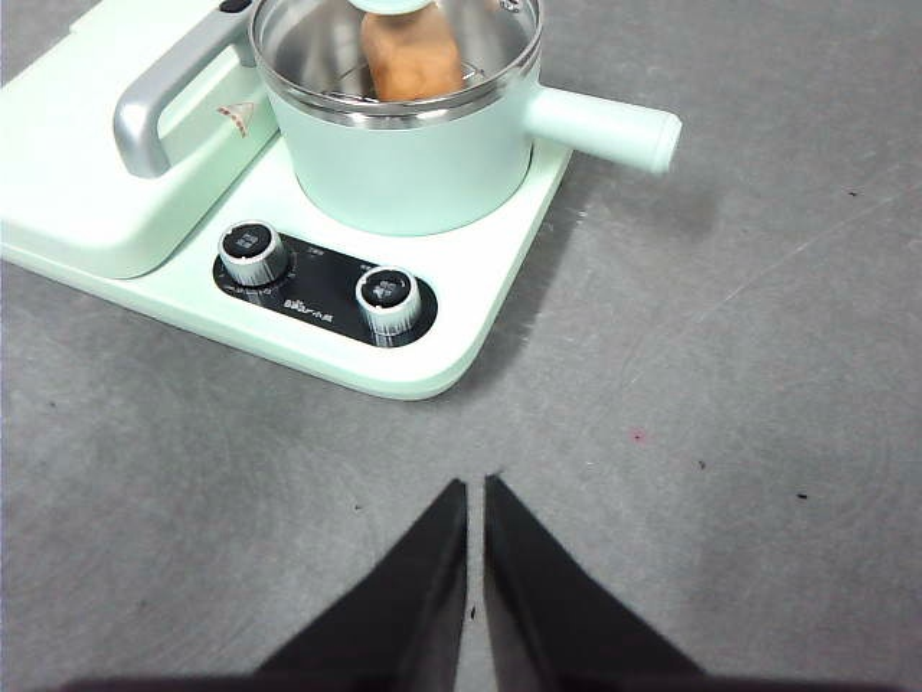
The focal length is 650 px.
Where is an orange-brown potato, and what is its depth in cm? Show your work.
Position in the image: (411, 56)
Opposite edges: (369, 60), (457, 46)
Apparent span = √((457 - 369)² + (60 - 46)²) = 89 px
Real span ≈ 5.0 cm
Distance = focal length · real span / apparent span = 650 · 5.0 / 89 = 36.5 cm
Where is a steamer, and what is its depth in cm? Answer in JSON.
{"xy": [411, 159], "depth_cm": 33.6}
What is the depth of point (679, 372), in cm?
39.4
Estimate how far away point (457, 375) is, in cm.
34.8
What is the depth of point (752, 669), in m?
0.307
